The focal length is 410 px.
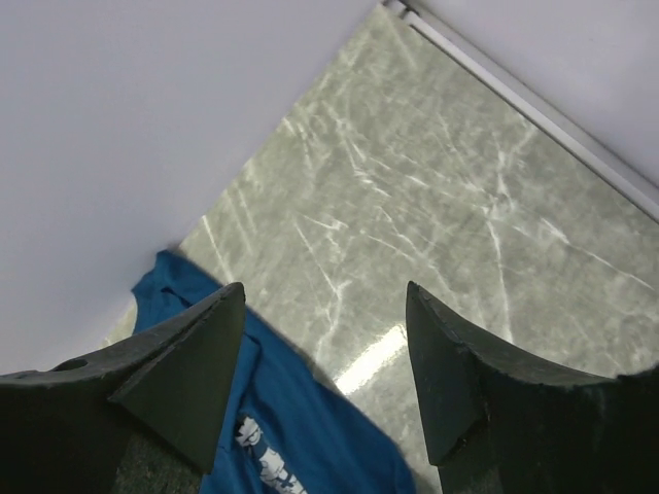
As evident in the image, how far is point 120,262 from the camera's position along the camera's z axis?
48.6 centimetres

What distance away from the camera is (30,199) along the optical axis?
13.54 inches

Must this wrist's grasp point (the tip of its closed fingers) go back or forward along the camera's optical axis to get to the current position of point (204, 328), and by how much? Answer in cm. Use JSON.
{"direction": "back", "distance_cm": 4.1}

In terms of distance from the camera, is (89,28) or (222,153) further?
(222,153)

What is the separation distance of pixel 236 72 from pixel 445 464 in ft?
1.264

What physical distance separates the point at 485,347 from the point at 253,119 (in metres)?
0.419

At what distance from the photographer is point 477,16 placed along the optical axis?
37.3 centimetres

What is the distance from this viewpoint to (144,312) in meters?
0.542

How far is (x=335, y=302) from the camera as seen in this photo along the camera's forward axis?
0.445 m

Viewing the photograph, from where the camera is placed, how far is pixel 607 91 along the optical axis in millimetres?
304

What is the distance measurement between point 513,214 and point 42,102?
0.399 m

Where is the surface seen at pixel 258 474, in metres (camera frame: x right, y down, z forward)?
(-0.091, 0.267, 0.465)

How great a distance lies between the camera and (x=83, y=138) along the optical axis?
0.335 metres

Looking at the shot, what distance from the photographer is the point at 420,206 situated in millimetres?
414

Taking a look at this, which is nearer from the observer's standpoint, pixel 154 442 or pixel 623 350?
pixel 154 442

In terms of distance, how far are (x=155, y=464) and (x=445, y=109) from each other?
401 mm

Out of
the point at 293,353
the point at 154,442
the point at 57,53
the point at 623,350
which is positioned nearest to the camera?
the point at 154,442

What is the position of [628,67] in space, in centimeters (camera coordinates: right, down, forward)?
(19.2, -11.7, 26.3)

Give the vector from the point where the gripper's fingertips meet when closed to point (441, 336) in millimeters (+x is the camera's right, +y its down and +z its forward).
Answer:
(30, 4, -51)

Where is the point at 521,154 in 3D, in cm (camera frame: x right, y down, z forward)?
(17.3, -8.5, 37.9)

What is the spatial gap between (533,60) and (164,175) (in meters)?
0.375

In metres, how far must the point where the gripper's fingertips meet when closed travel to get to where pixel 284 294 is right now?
0.327

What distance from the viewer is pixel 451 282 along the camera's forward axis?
399mm

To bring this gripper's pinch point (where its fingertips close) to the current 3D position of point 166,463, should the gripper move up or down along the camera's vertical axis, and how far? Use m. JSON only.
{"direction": "down", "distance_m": 0.028}

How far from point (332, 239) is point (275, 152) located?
0.128 m

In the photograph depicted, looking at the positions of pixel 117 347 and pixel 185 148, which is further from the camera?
pixel 185 148

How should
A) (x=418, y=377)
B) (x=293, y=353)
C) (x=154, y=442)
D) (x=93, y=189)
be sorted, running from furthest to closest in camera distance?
(x=293, y=353) → (x=93, y=189) → (x=418, y=377) → (x=154, y=442)
